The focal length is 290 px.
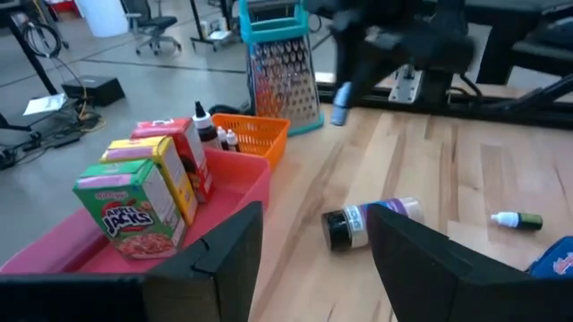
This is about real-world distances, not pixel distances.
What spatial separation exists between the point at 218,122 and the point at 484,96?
53.7 cm

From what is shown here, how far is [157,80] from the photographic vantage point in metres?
3.33

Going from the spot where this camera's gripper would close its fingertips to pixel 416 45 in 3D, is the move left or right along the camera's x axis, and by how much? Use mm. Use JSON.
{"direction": "right", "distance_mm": 90}

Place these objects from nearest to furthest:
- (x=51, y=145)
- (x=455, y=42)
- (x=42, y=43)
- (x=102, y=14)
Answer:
(x=455, y=42)
(x=51, y=145)
(x=42, y=43)
(x=102, y=14)

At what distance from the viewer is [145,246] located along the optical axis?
0.34 m

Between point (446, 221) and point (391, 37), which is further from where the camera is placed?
point (446, 221)

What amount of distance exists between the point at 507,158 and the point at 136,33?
5.58m

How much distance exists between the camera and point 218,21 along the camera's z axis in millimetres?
4252

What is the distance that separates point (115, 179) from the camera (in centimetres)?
29.0

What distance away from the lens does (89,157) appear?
2.18 meters

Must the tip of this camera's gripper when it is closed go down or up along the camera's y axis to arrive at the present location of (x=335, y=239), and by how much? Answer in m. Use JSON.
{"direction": "down", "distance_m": 0.065}

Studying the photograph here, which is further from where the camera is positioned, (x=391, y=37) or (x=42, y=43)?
(x=42, y=43)

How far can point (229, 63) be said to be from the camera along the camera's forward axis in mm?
3587

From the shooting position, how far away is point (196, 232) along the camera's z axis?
387 mm

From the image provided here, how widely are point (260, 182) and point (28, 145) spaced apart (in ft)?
9.52

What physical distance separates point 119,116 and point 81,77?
85.2 centimetres

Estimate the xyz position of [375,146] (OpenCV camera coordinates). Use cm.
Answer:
(15.2, -3.0, 51.0)

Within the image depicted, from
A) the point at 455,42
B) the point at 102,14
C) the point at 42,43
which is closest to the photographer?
the point at 455,42

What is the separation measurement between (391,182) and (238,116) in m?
0.28

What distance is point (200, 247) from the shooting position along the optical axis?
7.0 cm

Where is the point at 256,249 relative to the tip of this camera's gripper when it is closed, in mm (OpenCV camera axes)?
(-21, 9, -16)

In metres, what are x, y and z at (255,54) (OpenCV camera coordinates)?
(-0.057, -0.186, 0.491)

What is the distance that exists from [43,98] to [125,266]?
3.34m

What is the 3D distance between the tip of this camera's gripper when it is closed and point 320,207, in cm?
30.0

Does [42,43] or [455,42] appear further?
[42,43]

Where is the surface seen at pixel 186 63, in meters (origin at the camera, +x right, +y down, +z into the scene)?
(-1.311, -1.277, 3.700)

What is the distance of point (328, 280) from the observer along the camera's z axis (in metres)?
0.32
